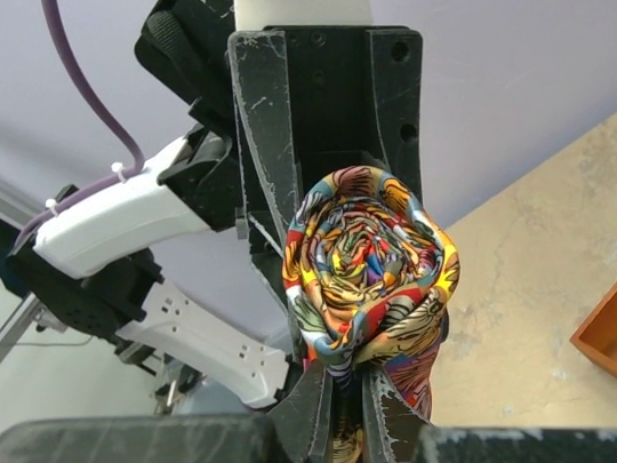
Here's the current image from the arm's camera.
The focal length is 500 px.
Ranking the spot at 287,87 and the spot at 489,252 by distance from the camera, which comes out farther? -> spot at 489,252
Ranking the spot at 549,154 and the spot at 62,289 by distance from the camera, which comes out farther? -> spot at 549,154
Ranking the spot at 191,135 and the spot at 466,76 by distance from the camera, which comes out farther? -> spot at 466,76
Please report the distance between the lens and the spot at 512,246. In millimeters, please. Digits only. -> 654
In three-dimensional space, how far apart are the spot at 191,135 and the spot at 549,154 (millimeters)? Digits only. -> 565
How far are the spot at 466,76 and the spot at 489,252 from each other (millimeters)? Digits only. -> 246
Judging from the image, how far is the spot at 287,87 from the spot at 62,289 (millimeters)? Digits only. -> 368
